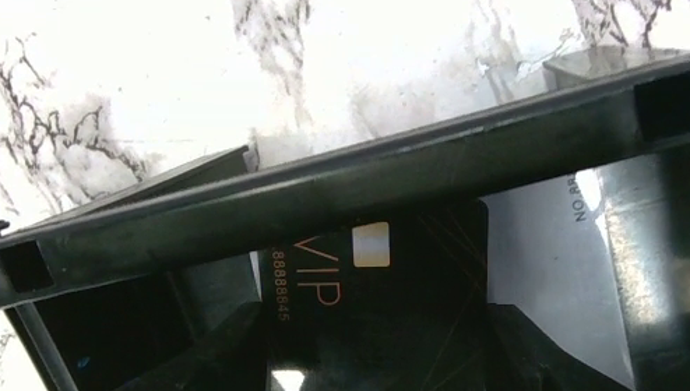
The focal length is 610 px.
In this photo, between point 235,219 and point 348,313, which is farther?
point 348,313

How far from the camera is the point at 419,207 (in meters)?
0.082

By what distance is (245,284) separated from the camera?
0.551ft

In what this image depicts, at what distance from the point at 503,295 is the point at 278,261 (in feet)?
0.197

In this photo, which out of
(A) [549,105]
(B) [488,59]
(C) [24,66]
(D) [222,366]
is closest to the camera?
(A) [549,105]

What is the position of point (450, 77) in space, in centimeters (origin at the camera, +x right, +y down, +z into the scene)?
(2.6, -2.9, 14.8)

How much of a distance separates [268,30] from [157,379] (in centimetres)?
9.2

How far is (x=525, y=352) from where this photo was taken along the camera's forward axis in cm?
10.4

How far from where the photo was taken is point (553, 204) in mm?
149

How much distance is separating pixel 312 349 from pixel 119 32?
0.311ft

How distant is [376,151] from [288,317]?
77 mm

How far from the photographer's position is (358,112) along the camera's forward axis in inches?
6.12

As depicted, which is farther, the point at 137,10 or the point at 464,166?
the point at 137,10

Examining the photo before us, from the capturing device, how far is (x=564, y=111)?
74 millimetres

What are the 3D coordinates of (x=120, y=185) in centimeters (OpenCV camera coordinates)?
(-6.1, -0.2, 17.5)

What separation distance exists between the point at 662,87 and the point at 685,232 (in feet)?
0.291

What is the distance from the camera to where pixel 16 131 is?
0.585 ft

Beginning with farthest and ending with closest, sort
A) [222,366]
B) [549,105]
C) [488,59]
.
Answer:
[488,59] → [222,366] → [549,105]

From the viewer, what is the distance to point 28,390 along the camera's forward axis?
20.1 cm

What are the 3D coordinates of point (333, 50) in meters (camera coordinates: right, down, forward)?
(-0.002, -0.035, 0.154)

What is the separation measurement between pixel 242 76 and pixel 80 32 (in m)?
0.044

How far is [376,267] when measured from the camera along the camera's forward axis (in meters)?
0.144

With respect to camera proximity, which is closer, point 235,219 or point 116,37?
point 235,219
